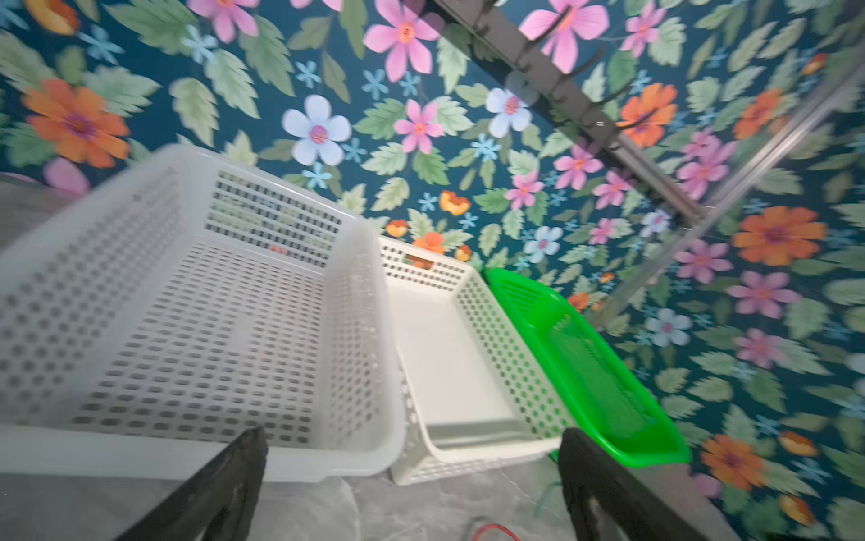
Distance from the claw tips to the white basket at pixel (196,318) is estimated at 0.330m.
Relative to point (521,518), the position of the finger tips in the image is higher.
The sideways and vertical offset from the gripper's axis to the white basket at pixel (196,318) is 0.237m to the left and 0.100m down.
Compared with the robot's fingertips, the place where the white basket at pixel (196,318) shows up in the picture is higher.
